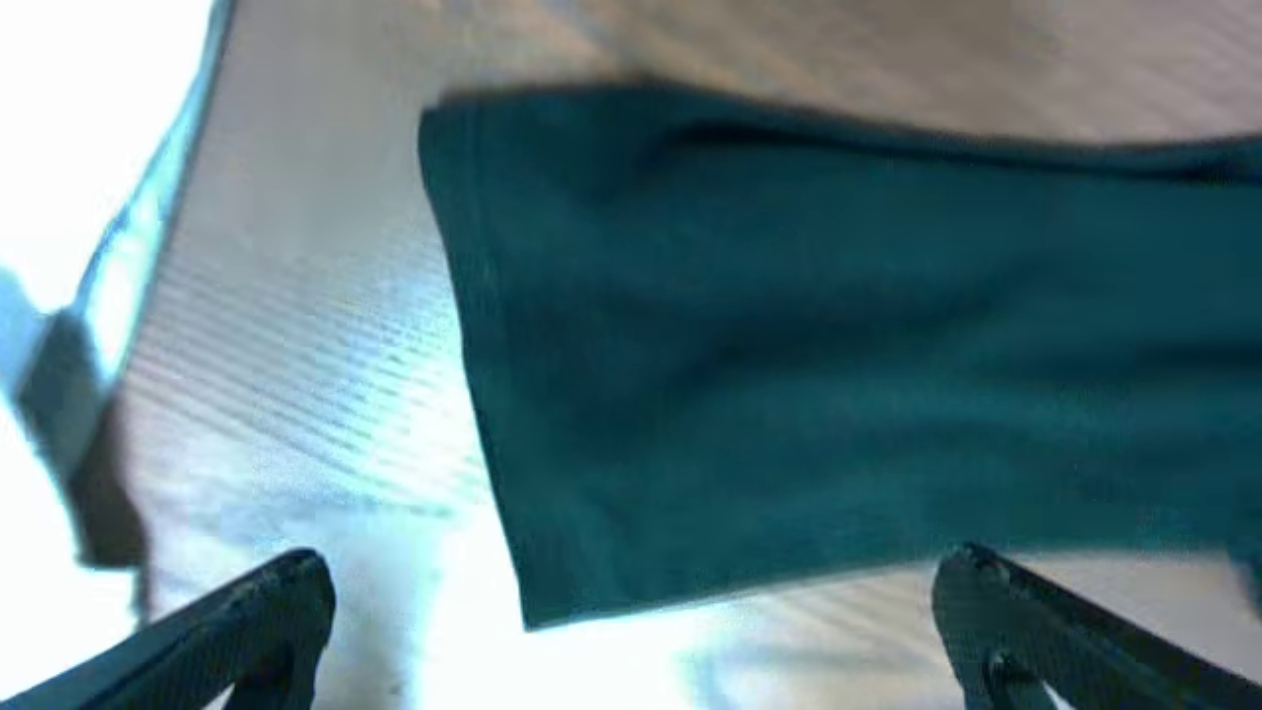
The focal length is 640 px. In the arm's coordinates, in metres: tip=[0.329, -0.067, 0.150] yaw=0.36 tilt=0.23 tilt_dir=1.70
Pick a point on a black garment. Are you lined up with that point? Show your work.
Black garment: at (856, 344)
Going straight down, the gripper lands at: (613, 352)
Error right in the picture: about 0.091 m
Error up in the picture: about 0.005 m
Picture right, in the arm's axes = (cos(yaw), sin(yaw)) = (cos(0.36), sin(0.36)) = (0.936, 0.352)
Picture up, in the arm's axes = (-sin(yaw), cos(yaw)) = (-0.352, 0.936)
Move = error right * picture right + error up * picture up = 0.091 * (0.936, 0.352) + 0.005 * (-0.352, 0.936) = (0.083, 0.037) m
Target = tip + move = (0.329, -0.067) + (0.083, 0.037) = (0.412, -0.030) m
Distance to move = sqrt(0.083^2 + 0.037^2) = 0.091 m
Lined up (within 0.02 m)? 0.091 >= 0.02, so no
